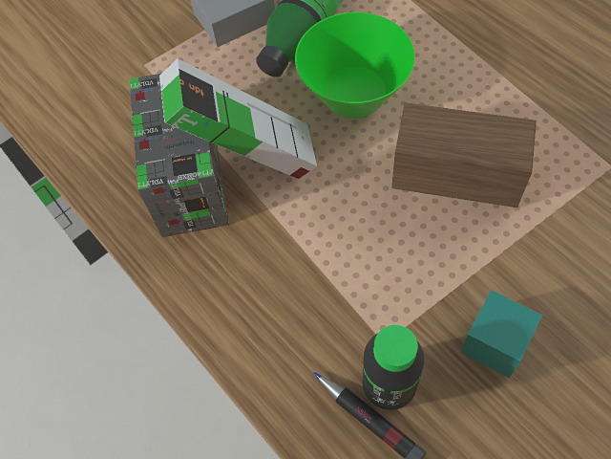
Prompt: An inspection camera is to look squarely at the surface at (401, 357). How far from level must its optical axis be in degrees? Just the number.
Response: 90

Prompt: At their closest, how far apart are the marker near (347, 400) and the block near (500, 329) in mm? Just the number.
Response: 84

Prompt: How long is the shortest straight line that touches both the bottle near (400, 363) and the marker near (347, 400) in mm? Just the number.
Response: 5

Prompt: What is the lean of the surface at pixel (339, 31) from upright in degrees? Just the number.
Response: 25

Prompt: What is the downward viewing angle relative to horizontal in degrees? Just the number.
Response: 61

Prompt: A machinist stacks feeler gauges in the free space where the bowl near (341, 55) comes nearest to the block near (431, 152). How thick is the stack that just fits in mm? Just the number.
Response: 17

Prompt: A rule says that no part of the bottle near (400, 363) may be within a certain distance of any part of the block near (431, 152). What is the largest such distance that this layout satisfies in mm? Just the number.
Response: 160

